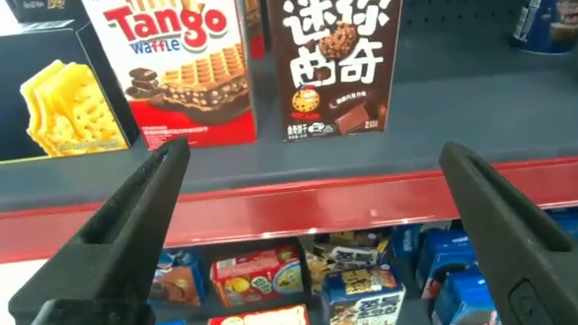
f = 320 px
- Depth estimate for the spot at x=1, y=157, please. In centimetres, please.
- 29.5 centimetres
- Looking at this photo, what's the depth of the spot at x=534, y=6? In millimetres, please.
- 383 millimetres
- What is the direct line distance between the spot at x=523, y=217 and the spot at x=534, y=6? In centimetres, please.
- 42.0 centimetres
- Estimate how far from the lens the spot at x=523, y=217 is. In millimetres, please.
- 89 millimetres
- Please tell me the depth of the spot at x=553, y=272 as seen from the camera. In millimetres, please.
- 71 millimetres
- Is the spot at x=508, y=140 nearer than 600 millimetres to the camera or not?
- yes
